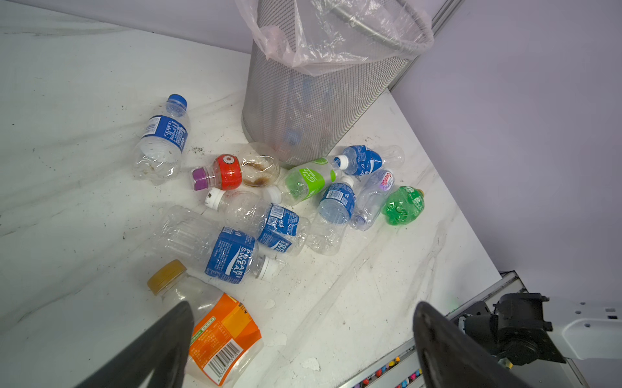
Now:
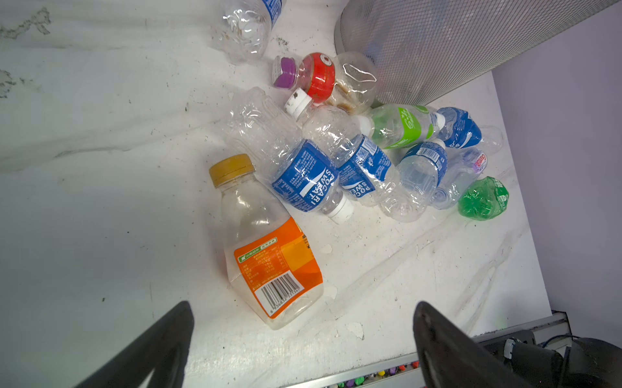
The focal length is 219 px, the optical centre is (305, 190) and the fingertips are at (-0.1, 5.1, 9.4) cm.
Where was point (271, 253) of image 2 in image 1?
[214, 329]
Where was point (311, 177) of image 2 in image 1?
[230, 259]
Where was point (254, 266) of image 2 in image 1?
[202, 346]
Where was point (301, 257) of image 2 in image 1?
[241, 323]
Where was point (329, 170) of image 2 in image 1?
[245, 247]
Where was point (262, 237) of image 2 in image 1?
[201, 320]
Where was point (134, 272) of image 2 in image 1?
out of view
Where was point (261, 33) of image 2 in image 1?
[171, 161]
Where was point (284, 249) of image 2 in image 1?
[225, 322]
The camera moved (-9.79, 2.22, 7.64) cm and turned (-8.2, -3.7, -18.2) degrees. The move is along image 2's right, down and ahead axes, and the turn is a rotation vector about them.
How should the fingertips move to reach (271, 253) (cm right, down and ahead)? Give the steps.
In image 1: (214, 329)
Lens distortion: small
Without the rotation = (214, 329) rotated by (8.2, 3.7, 18.2) degrees = (205, 257)
Parallax in x = 205 - 271 = -66 px
Pixels from centre = 205 - 305 = -100 px
Depth = (focal length × move right - pixels from centre × move ahead) / parallax = (219 × (-9.79) - (-100) × 7.64) / (-66) = (-2144.01 - (-764)) / (-66) = -1380.01 / (-66) = 20.9 cm
Right of the camera ≈ -3.2 cm
Down from the camera ≈ 5.6 cm
Offset = (right, down, depth) - fingertips = (-3.2, 5.6, 20.9) - (-0.1, 5.1, 9.4) = (-3.1, 0.5, 11.5) cm
Between the fingers? no
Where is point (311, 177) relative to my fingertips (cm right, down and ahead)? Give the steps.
In image 1: (230, 259)
Lens distortion: small
Without the rotation = (230, 259) rotated by (8.2, 3.7, 18.2) degrees = (235, 202)
Parallax in x = 235 - 311 = -76 px
Pixels from centre = 235 - 305 = -70 px
Depth = (focal length × move right - pixels from centre × move ahead) / parallax = (219 × (-9.79) - (-70) × 7.64) / (-76) = (-2144.01 - (-534.8)) / (-76) = -1609.21 / (-76) = 21.2 cm
Right of the camera = (x - centre x) × depth / focal length = (311 - 305) × 21.2 / 219 = 0.6 cm
Down from the camera = (y - centre y) × depth / focal length = (177 - 190) × 21.2 / 219 = -1.3 cm
Offset = (right, down, depth) - fingertips = (0.6, -1.3, 21.2) - (-0.1, 5.1, 9.4) = (0.7, -6.4, 11.8) cm
Between the fingers? no
